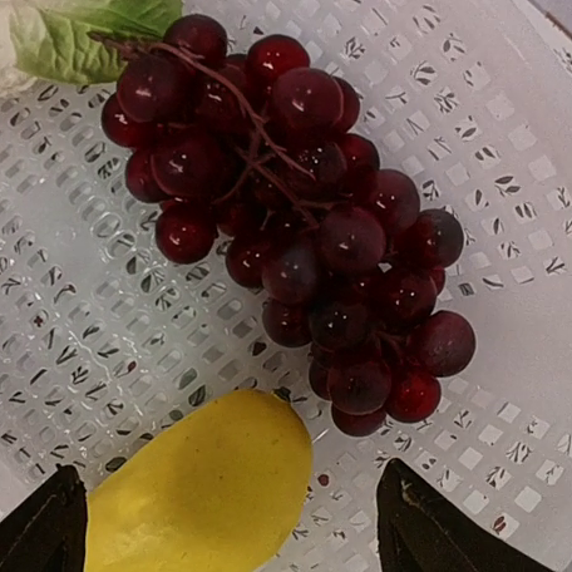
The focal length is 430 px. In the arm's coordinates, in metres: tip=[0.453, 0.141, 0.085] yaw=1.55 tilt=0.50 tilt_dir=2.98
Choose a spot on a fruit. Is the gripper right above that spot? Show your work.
Fruit: pixel (236, 458)
Spot straight below the gripper: (224, 452)
Error right in the picture ≈ 0.003 m
Error up in the picture ≈ -0.002 m
Picture right, in the arm's axes = (cos(yaw), sin(yaw)) = (cos(1.55), sin(1.55)) = (0.021, 1.000)
Picture up, in the arm's axes = (-sin(yaw), cos(yaw)) = (-1.000, 0.021)
Move = error right · picture right + error up · picture up = 0.003 · (0.021, 1.000) + (-0.002) · (-1.000, 0.021) = (0.002, 0.003) m
Goal = tip + move = (0.453, 0.141) + (0.002, 0.003) = (0.455, 0.144) m
Length of the move = √(0.002² + 0.003²) = 0.004 m
Lined up (within 0.02 m)? 0.004 < 0.02, so yes
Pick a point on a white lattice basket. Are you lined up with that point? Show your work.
White lattice basket: pixel (13, 334)
Spot straight below the gripper: (224, 452)
Error right in the picture ≈ -0.087 m
Error up in the picture ≈ 0.031 m
Picture right, in the arm's axes = (cos(yaw), sin(yaw)) = (cos(1.55), sin(1.55)) = (0.021, 1.000)
Picture up, in the arm's axes = (-sin(yaw), cos(yaw)) = (-1.000, 0.021)
Move = error right · picture right + error up · picture up = -0.087 · (0.021, 1.000) + 0.031 · (-1.000, 0.021) = (-0.033, -0.086) m
Goal = tip + move = (0.453, 0.141) + (-0.033, -0.086) = (0.420, 0.055) m
Length of the move = √((-0.033)² + (-0.086)²) = 0.092 m
Lined up (within 0.02 m)? 0.092 ≥ 0.02, so no
